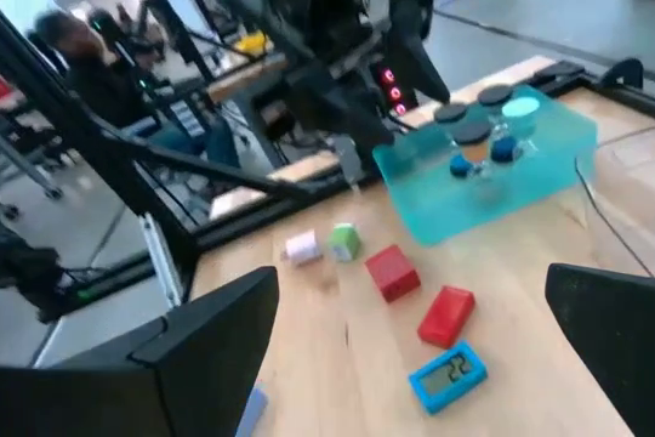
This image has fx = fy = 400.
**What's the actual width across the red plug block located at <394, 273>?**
About 4.5 cm, judging by the image.

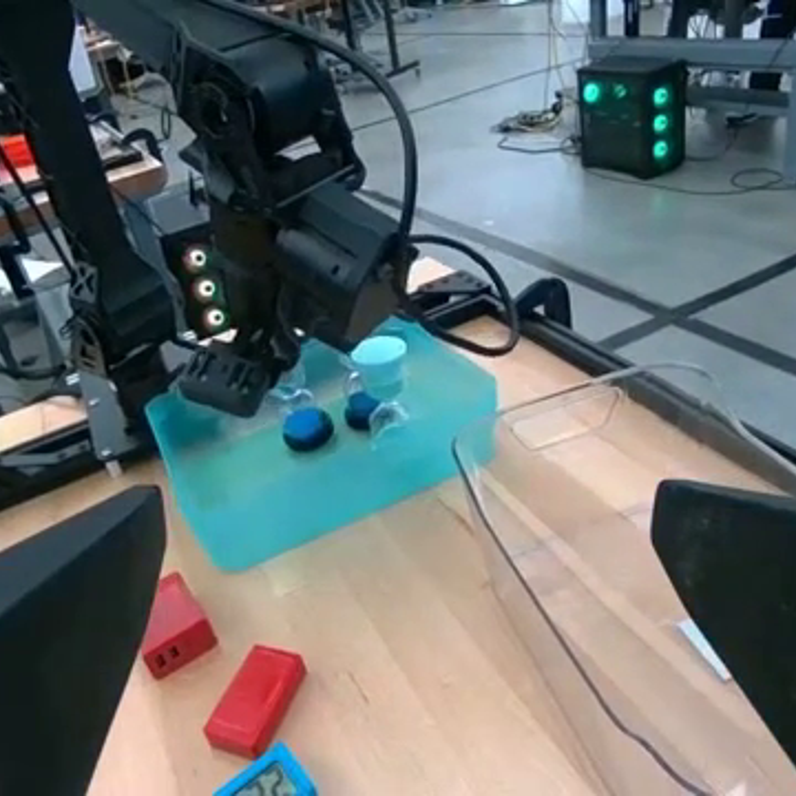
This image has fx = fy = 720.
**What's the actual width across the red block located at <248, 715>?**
About 3.7 cm, judging by the image.

